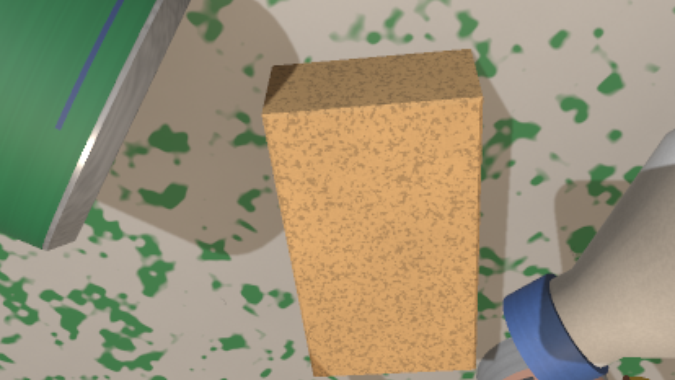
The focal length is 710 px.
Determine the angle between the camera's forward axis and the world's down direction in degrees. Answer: 36°
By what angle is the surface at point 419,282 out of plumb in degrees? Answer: 90°
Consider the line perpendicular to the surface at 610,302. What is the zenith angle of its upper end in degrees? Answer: 54°
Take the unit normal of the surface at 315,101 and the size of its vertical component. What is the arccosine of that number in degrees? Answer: 89°
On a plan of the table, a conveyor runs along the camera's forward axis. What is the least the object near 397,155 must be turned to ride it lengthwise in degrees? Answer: 8°
